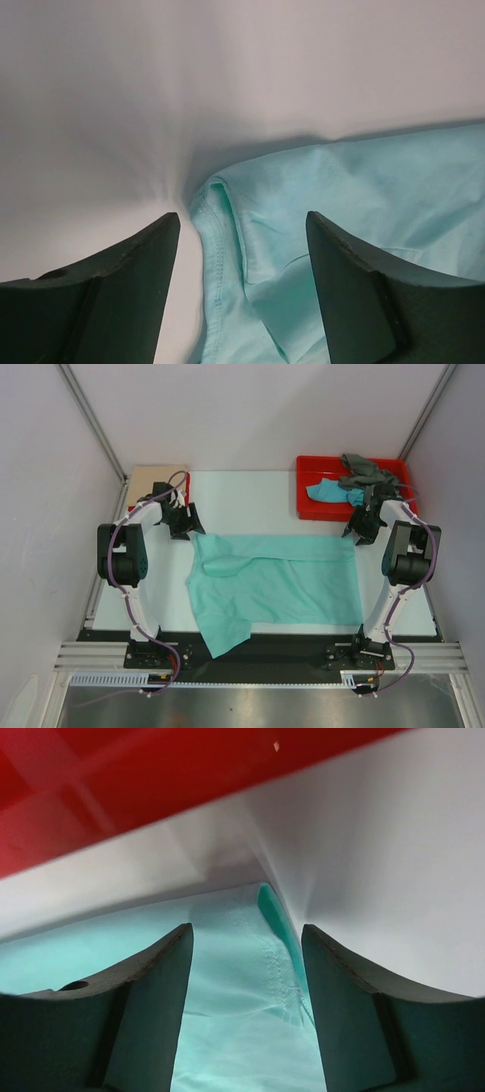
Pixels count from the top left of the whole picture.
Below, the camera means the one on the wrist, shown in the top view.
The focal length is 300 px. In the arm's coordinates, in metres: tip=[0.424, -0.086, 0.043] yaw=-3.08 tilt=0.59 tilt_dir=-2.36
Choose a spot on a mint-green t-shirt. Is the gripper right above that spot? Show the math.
Mint-green t-shirt: at (341, 197)
Where the gripper would land: (221, 196)
Gap right in the picture ≈ 0.095 m
Gap up in the picture ≈ -0.027 m
Picture right, in the arm's axes = (cos(yaw), sin(yaw)) = (cos(-3.08), sin(-3.08)) = (-0.998, -0.062)
Picture up, in the arm's axes = (-sin(yaw), cos(yaw)) = (0.062, -0.998)
Move = gap right × picture right + gap up × picture up = 0.095 × (-0.998, -0.062) + (-0.027) × (0.062, -0.998) = (-0.096, 0.021) m
Goal = tip + move = (0.424, -0.086) + (-0.096, 0.021) = (0.328, -0.065) m
Distance to move = √((-0.096)² + 0.021²) = 0.098 m
Lined up (within 0.02 m)? 0.098 ≥ 0.02, so no
